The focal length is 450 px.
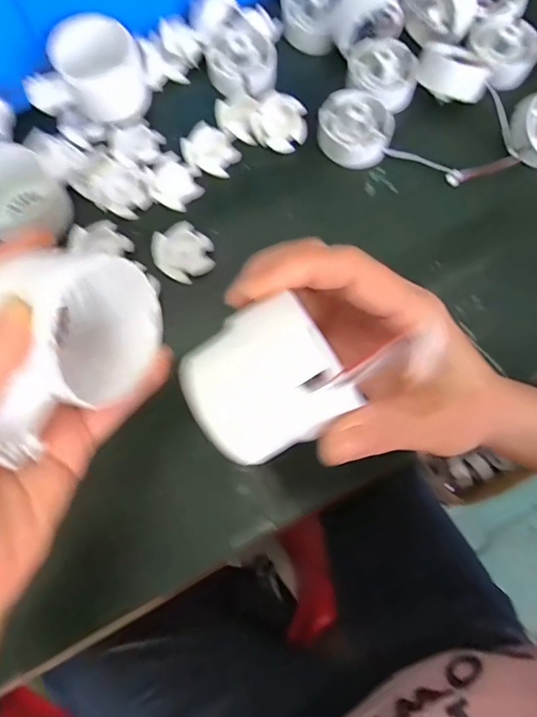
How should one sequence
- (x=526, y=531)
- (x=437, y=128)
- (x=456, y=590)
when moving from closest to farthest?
1. (x=437, y=128)
2. (x=456, y=590)
3. (x=526, y=531)

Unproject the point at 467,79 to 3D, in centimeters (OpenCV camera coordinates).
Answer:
(16.0, -22.3, 34.2)

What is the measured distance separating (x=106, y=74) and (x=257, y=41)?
128 mm

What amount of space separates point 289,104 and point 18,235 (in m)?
0.23

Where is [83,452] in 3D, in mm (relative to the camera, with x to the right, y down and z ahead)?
(-79, 40, 200)

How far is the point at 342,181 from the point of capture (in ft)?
1.17

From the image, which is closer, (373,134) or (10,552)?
(10,552)

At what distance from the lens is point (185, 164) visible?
0.35m

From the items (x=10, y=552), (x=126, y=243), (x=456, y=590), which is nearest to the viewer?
(x=10, y=552)

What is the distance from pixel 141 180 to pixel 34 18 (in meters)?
0.13

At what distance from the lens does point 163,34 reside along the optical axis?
351 millimetres

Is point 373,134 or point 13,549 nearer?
point 13,549

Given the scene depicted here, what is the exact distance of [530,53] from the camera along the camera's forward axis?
35.5 centimetres

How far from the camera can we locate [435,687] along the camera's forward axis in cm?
27.2

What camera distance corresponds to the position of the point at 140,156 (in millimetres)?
349

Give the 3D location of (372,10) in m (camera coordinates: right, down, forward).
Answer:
(0.083, -0.277, 0.338)

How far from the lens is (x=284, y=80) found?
0.39m

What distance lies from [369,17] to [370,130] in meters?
0.09

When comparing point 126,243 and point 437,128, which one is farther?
point 437,128

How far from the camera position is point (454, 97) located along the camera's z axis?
0.34 metres

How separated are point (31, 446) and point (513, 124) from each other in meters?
0.39

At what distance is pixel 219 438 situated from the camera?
0.522 ft

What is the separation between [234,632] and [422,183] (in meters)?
0.49
